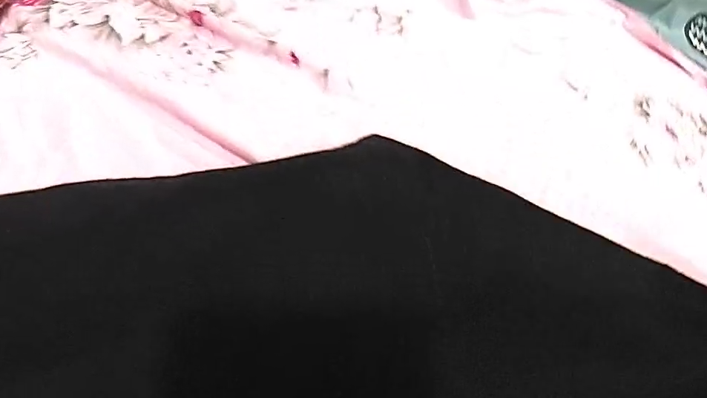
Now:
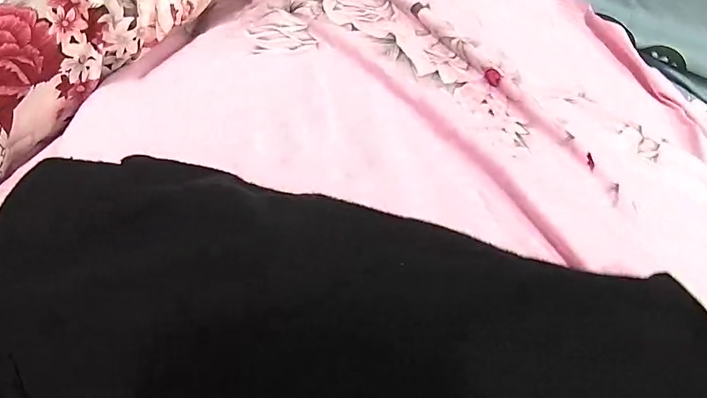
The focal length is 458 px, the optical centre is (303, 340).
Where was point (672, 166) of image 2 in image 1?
[422, 33]
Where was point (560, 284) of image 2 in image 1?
[209, 187]
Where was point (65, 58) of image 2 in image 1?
out of view
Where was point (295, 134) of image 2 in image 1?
[3, 146]
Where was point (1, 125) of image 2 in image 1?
out of view
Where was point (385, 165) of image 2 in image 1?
[71, 143]
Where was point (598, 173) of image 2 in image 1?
[305, 66]
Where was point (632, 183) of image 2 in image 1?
[356, 62]
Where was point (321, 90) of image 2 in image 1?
[30, 97]
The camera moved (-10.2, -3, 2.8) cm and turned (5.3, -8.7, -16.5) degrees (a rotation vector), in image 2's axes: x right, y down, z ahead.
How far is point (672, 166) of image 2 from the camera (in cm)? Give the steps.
In image 1: (422, 33)
Lens distortion: too large to triangulate
Depth by eye ≈ 26.1 cm
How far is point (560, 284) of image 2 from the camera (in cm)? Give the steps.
In image 1: (209, 187)
Lens distortion: too large to triangulate
Depth by eye ≈ 17.0 cm
